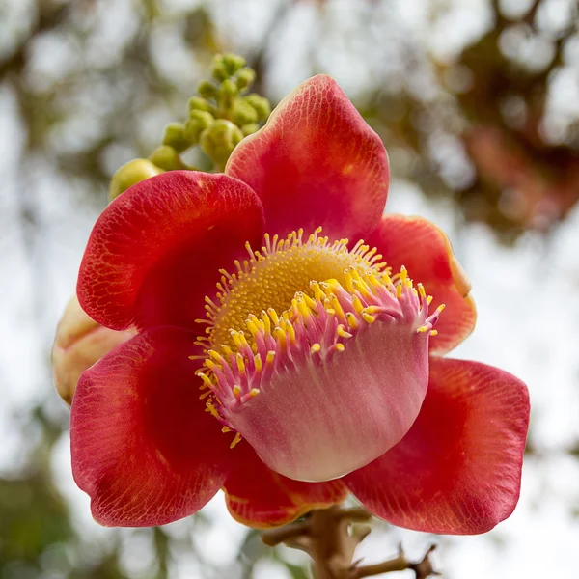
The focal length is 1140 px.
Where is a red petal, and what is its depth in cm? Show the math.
Position in the image: (146, 434)
Edge pixels: (142, 334), (148, 525)
Span in pixels = √((148 - 142)² + (525 - 334)²) = 191 px
Actual span ≈ 3.4 cm
Depth = focal length × actual span / span in pixels = 1140 × 3.4 / 191 = 20.3 cm
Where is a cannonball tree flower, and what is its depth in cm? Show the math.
Position in the image: (287, 345)
Edge pixels: (97, 222), (518, 488)
Span in pixels = √((518 - 97)² + (488 - 222)²) = 498 px
Actual span ≈ 9.0 cm
Depth = focal length × actual span / span in pixels = 1140 × 9.0 / 498 = 20.6 cm
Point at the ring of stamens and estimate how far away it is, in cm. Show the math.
Position in the image: (301, 316)
Edge pixels: (199, 372), (403, 267)
Span in pixels = √((403 - 199)² + (372 - 267)²) = 229 px
Actual span ≈ 3.9 cm
Depth = focal length × actual span / span in pixels = 1140 × 3.9 / 229 = 19.4 cm
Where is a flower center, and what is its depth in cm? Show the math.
Position in the image: (317, 355)
Edge pixels: (317, 230), (317, 479)
Span in pixels = 479 - 230 = 249 px
Actual span ≈ 4.2 cm
Depth = focal length × actual span / span in pixels = 1140 × 4.2 / 249 = 19.2 cm
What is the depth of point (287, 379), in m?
0.19
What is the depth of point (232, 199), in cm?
20.3
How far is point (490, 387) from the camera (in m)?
0.21
